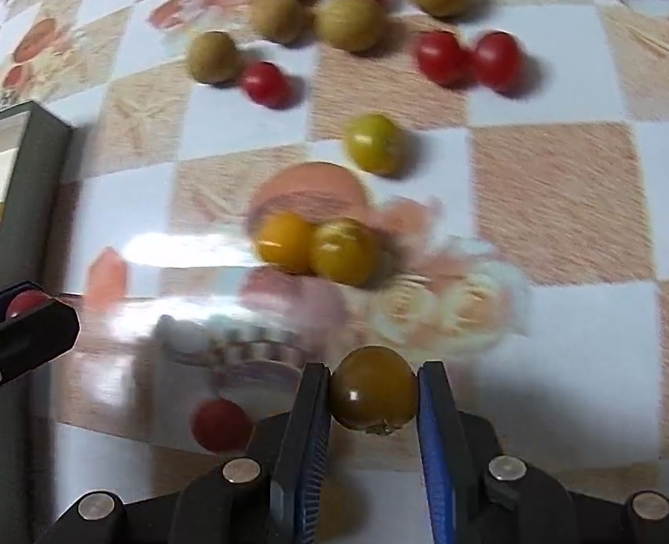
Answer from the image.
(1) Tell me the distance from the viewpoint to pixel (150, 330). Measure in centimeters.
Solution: 19.8 centimeters
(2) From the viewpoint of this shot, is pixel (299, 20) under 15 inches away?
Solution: yes
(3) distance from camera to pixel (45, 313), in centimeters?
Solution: 13.9 centimeters
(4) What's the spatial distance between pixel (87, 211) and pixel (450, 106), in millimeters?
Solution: 185 millimeters
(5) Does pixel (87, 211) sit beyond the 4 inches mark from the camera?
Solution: yes
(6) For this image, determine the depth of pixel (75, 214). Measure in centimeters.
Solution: 22.9 centimeters
